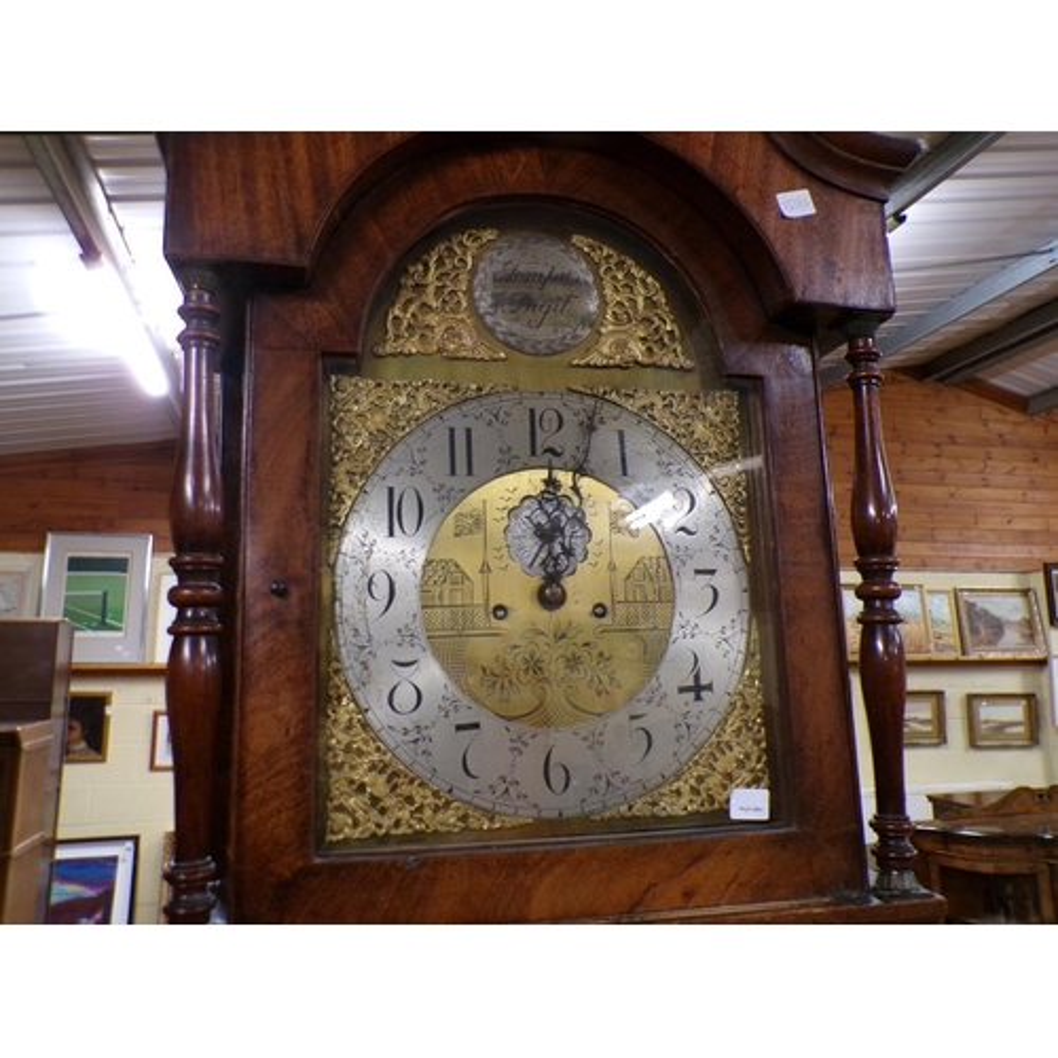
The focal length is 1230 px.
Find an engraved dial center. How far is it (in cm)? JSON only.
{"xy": [555, 616], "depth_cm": 88.0}
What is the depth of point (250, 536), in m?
0.835
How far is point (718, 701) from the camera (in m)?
0.895
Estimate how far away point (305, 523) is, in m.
0.844
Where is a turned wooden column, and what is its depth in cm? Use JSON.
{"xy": [197, 612], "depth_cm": 80.2}
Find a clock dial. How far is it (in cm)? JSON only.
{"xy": [542, 604], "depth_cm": 87.9}
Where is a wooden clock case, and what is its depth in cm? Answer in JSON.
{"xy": [265, 508], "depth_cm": 84.0}
